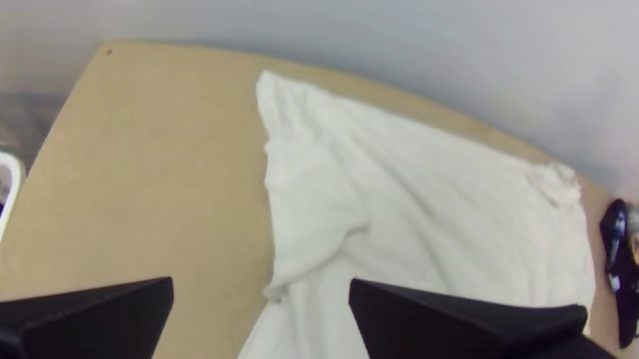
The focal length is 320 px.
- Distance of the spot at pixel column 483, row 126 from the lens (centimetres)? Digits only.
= 46.3
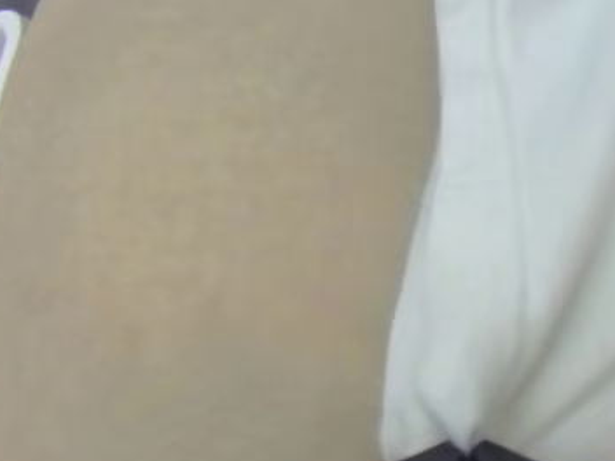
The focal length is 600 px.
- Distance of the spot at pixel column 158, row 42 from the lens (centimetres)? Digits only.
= 32.1
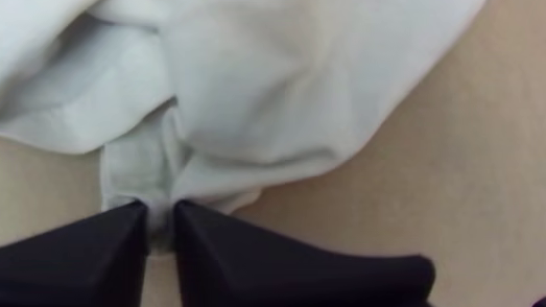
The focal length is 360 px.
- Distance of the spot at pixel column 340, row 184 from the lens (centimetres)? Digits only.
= 13.7
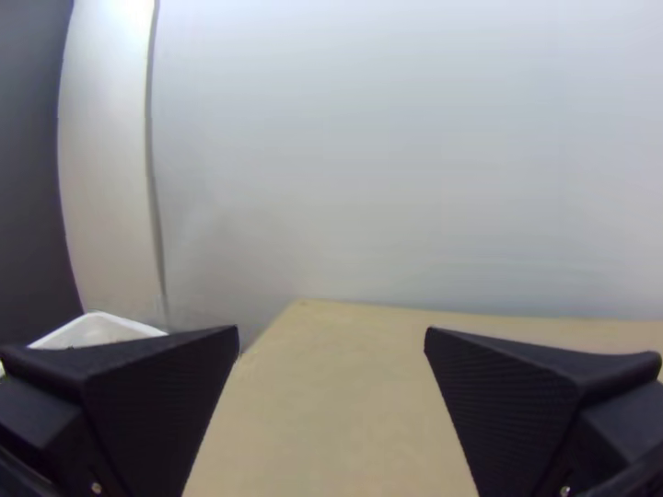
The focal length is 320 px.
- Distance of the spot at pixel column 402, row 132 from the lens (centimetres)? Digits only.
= 50.9
